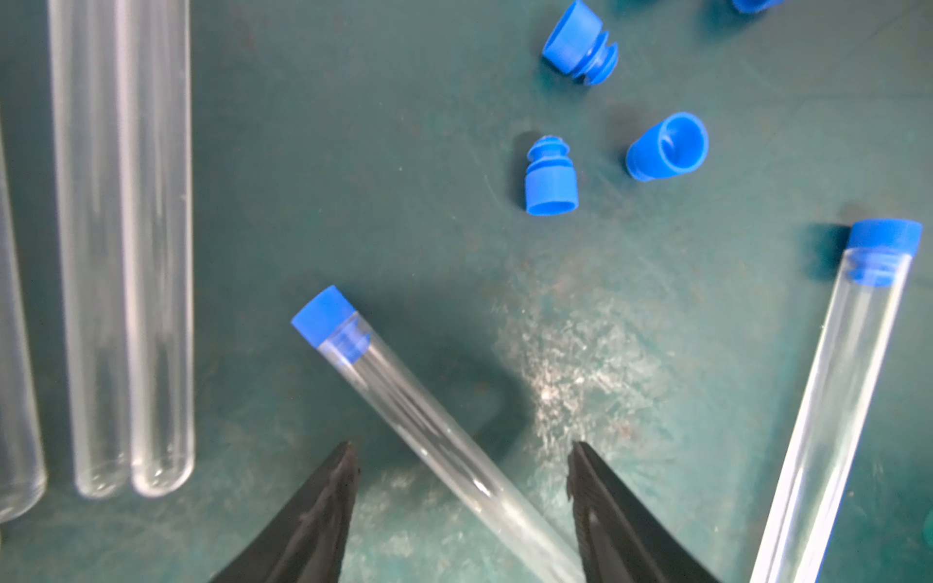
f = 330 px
shift to point the fingers at the blue stopper at pixel (578, 51) (centimetres; count left and down as positive): (-3.4, -10.2)
the test tube at pixel (840, 430) lateral offset from jaws (centimetres; count left as positive): -14.5
the test tube at pixel (840, 430) forward distance from tips along the approach axis (centimetres): 2.5
remaining stroke from the jaw tips to the blue stopper at pixel (578, 51) (centimetres): 5.3
